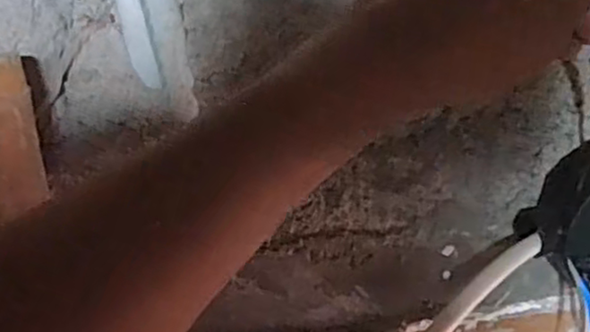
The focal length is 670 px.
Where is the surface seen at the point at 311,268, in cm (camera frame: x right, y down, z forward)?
(0.8, 5.4, 35.4)

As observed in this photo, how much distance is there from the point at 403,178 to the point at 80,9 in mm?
180

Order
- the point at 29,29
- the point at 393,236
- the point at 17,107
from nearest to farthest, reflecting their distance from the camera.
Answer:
the point at 17,107 → the point at 29,29 → the point at 393,236

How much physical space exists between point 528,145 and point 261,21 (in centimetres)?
16.0

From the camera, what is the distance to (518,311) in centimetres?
39.2

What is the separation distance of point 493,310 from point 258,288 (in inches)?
5.46

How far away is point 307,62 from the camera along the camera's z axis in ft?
0.66

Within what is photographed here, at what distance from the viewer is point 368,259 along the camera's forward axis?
35.8 cm

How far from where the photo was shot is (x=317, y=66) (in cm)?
20.3

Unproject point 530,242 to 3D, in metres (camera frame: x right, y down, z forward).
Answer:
(0.118, 0.038, 0.339)

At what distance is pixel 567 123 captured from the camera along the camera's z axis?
1.187 feet

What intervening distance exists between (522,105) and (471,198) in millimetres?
56

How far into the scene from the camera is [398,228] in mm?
355

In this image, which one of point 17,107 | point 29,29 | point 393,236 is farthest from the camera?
point 393,236

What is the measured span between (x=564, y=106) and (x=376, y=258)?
0.424 feet

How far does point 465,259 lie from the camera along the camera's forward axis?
1.208ft

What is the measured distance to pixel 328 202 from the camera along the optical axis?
1.120 ft

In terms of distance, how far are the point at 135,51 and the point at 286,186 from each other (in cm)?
13.5

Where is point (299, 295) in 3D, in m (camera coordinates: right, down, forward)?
(0.002, 0.069, 0.359)

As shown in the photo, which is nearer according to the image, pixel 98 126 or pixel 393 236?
pixel 98 126

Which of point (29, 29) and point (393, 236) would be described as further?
point (393, 236)

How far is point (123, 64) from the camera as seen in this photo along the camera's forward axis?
0.32 m
